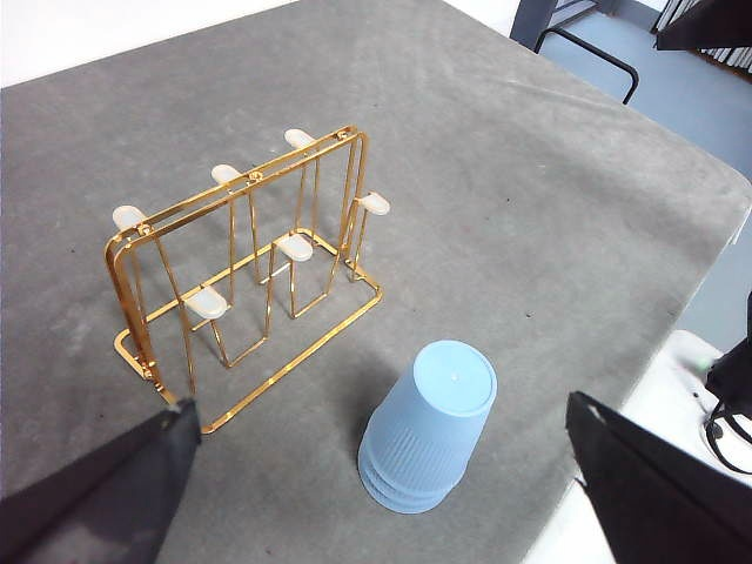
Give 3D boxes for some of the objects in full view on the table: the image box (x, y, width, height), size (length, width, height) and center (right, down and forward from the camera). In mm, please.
1. gold wire cup rack: [105, 126, 285, 308], [395, 287, 181], [-64, -75, 516] mm
2. blue plastic cup: [358, 341, 139, 172], [71, 69, 154], [30, 116, 400] mm

